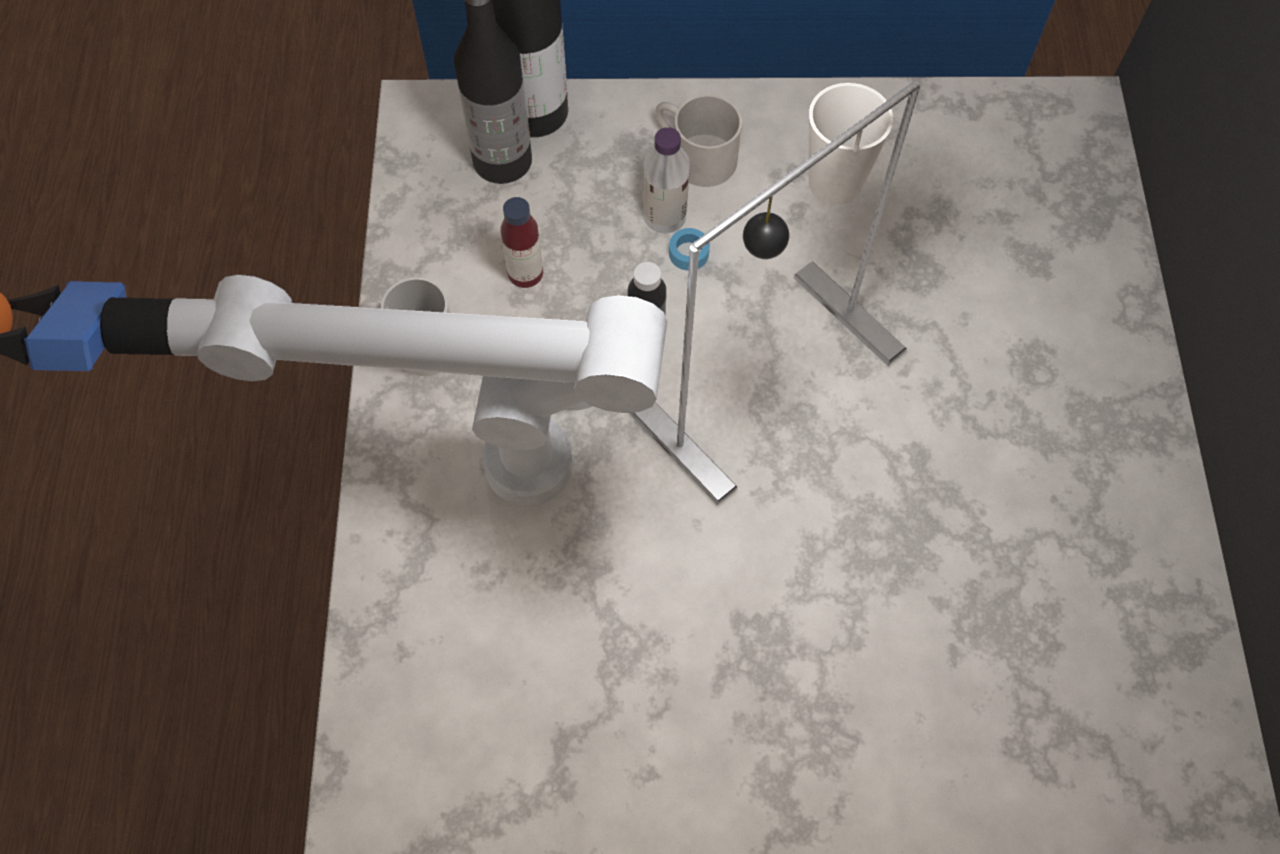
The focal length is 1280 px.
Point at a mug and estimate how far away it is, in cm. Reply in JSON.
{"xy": [706, 129], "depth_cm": 162.9}
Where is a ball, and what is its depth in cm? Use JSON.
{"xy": [766, 236], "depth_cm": 114.8}
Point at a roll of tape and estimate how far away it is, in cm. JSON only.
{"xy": [686, 238], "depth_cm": 156.3}
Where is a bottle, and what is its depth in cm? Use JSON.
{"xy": [521, 244], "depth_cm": 145.9}
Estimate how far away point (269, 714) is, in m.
2.141
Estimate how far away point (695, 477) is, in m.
1.424
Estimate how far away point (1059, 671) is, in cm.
134.2
